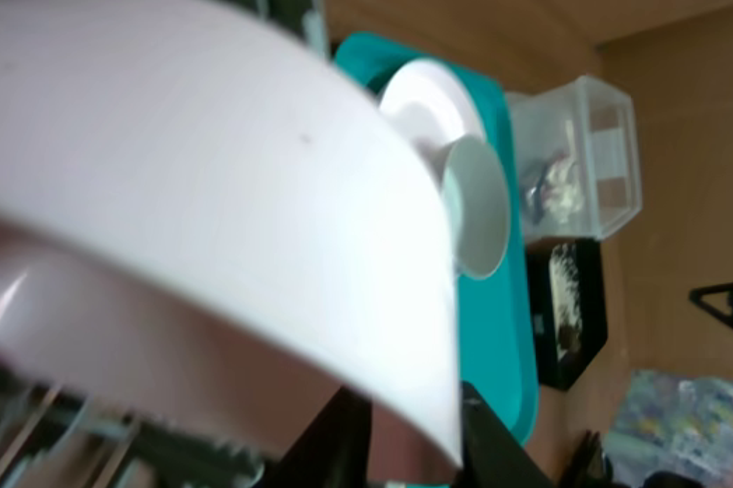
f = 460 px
Q1. Tell me the along-axis distance from the gripper's tips to the teal tray at column 498, row 369. Measure in inches. Round it. Leave out the unit.
A1. 13

Q2. For alignment with the teal tray at column 498, row 369, is a left correction of the hand required? (yes/no)
A2. No

